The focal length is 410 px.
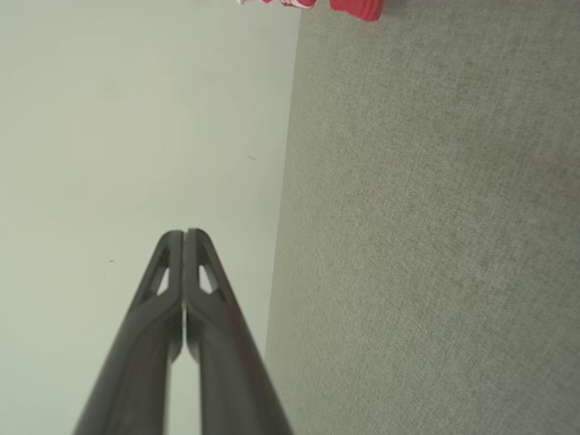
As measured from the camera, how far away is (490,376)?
0.193 m

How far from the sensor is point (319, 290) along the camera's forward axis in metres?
0.368

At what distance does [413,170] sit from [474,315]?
82 millimetres

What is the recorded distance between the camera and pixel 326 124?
365mm

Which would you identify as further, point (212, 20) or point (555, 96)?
point (212, 20)

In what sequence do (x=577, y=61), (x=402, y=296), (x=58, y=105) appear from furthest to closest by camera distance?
(x=58, y=105), (x=402, y=296), (x=577, y=61)

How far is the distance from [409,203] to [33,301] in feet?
2.100

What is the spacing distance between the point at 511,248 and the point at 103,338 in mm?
683

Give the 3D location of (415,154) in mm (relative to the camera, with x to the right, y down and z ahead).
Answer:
(66, -34, 238)

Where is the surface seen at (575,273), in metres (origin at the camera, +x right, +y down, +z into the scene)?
(0.097, 0.020, 0.160)

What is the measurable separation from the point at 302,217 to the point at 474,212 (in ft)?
0.748

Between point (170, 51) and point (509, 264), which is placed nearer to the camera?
point (509, 264)

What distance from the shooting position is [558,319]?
0.165 metres

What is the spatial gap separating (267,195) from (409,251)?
0.441m

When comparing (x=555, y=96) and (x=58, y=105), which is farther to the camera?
(x=58, y=105)

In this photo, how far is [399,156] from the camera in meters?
0.253

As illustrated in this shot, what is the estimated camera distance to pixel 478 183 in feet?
0.649

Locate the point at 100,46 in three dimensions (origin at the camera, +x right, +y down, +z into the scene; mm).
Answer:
(-259, -239, 520)

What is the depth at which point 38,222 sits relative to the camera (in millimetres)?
576

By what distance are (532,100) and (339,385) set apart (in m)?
0.237

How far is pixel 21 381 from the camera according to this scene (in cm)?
65.0

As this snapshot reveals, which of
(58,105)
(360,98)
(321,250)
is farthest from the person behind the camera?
(58,105)

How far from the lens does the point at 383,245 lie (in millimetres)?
266
